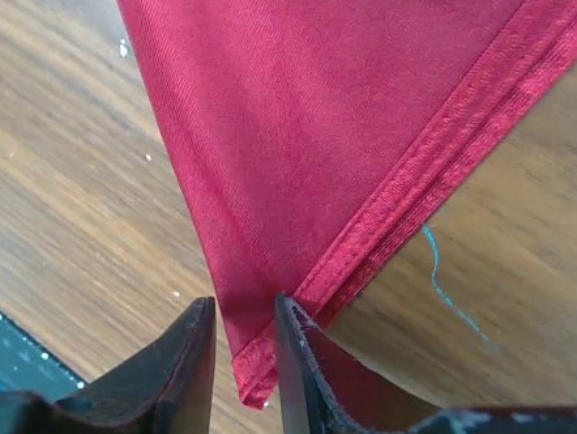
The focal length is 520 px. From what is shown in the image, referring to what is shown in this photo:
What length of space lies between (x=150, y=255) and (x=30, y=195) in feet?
0.185

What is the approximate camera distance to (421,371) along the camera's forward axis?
0.464 feet

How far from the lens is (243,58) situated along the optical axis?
4.83 inches

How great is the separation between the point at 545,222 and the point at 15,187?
0.175m

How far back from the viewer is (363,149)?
0.119 meters

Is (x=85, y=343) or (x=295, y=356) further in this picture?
(x=85, y=343)

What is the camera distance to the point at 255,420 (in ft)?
0.601

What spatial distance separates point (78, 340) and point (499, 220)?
0.177m

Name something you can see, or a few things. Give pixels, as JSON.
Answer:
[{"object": "loose teal thread", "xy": [447, 298]}]

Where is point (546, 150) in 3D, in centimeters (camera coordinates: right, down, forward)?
(5.1, -1.3, 10.6)

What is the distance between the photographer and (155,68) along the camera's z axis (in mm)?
135

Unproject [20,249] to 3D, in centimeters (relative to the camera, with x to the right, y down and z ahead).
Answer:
(-11.1, 1.3, 20.4)

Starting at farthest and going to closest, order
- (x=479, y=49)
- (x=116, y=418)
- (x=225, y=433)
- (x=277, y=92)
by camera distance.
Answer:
(x=225, y=433) > (x=277, y=92) > (x=479, y=49) > (x=116, y=418)

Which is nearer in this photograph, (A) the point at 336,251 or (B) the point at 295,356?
(B) the point at 295,356

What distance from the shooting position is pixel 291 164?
12.8cm

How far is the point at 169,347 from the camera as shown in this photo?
10.1 cm

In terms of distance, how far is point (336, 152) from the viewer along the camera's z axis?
122 millimetres

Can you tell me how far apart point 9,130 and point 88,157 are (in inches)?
1.45
